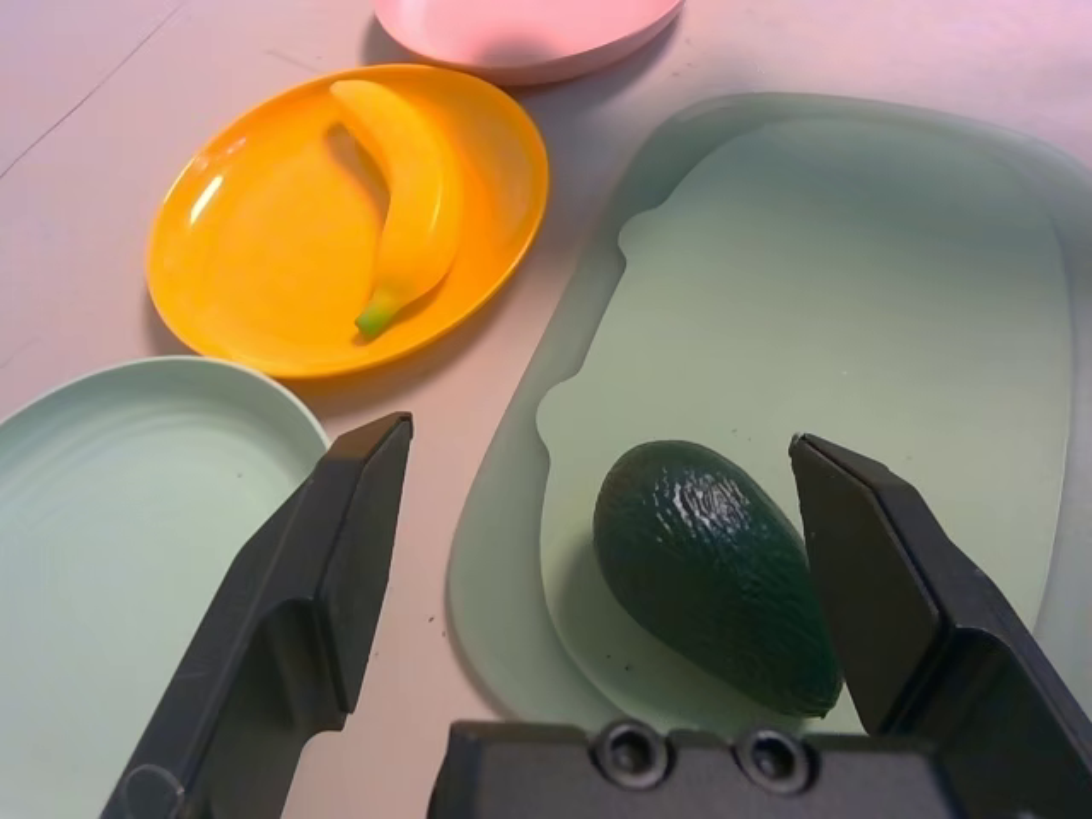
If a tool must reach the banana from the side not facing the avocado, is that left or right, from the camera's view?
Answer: left
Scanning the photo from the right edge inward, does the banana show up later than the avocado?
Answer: yes
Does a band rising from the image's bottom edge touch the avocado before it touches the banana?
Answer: yes
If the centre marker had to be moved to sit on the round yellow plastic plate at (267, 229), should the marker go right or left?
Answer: left
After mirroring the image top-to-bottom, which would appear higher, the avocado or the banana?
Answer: the avocado
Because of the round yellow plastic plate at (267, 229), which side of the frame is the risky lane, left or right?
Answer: left
